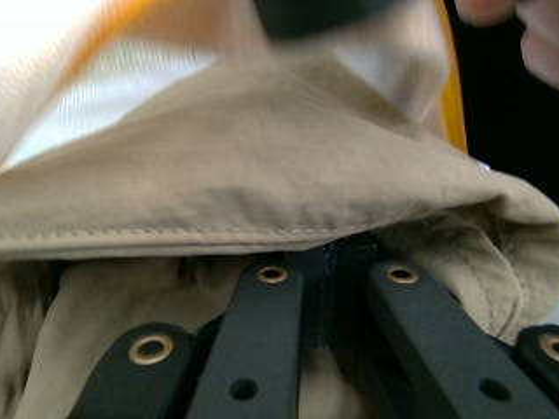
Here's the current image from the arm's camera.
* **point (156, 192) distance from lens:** 7.8 centimeters.
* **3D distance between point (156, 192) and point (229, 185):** 1.5 centimeters.
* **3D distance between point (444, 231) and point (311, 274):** 3.7 centimeters.
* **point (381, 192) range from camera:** 7.8 centimeters.
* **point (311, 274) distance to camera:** 8.6 centimeters.
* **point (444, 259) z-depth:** 9.2 centimeters.
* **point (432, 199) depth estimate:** 7.9 centimeters.
